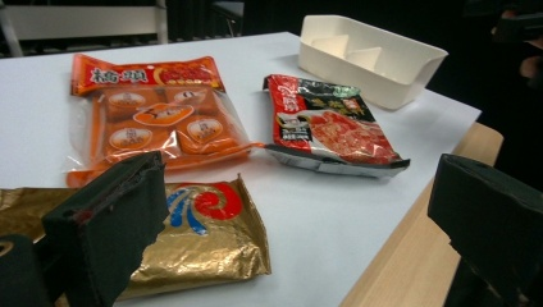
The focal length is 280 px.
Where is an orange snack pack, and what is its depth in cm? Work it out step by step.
Pixel: (163, 110)
Edges: (90, 120), (239, 123)
Apparent size = √((239 - 90)² + (123 - 120)²) = 149 px
True size ≈ 15.6 cm
Depth = focal length × true size / apparent size = 280 × 15.6 / 149 = 29.3 cm
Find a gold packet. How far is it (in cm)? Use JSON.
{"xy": [208, 251], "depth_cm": 17.4}
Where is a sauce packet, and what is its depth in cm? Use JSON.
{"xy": [331, 140], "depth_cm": 27.8}
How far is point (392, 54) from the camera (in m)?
0.53
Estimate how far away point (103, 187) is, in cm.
6.2
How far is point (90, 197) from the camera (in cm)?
5.9
